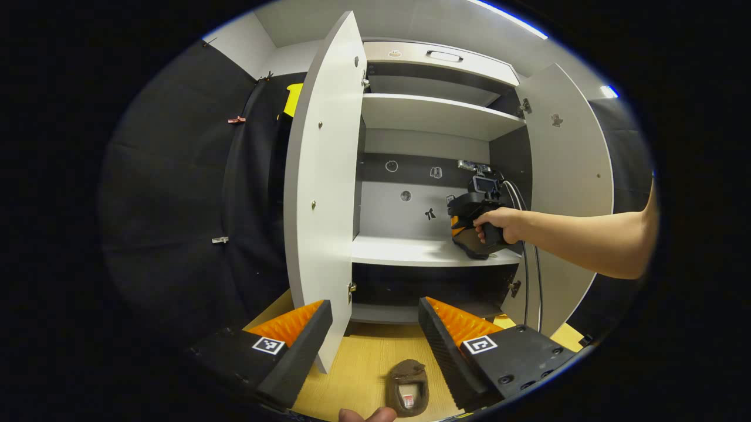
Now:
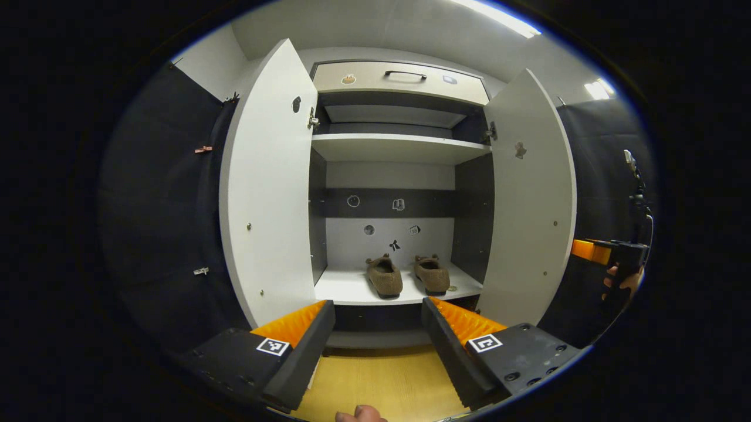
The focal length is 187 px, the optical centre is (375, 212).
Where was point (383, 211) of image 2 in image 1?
[420, 177]
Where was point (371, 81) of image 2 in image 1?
[415, 56]
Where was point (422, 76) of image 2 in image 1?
[460, 57]
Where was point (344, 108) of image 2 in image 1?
[386, 78]
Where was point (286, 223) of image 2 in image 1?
[341, 154]
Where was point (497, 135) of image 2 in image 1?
[531, 109]
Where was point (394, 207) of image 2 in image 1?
[432, 175]
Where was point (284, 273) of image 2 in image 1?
[332, 205]
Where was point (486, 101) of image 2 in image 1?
[516, 83]
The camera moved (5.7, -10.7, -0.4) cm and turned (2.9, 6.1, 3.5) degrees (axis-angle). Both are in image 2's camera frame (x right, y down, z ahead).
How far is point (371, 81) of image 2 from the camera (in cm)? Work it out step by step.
Same point in image 1: (415, 56)
Lens distortion: too large to triangulate
Estimated depth ≈ 37.8 cm
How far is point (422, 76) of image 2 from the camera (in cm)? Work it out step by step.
Same point in image 1: (460, 57)
Lens distortion: too large to triangulate
Estimated depth ≈ 37.1 cm
